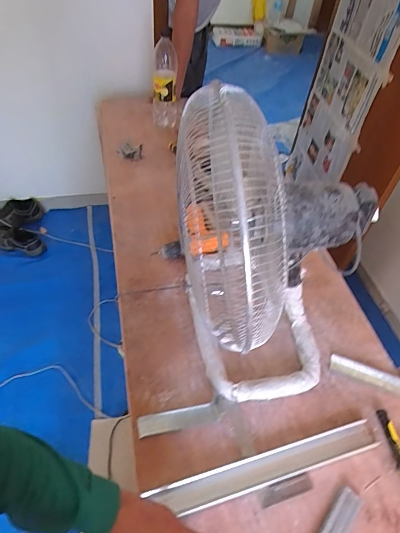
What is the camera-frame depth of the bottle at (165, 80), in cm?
127.0
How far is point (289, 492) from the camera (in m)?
0.66
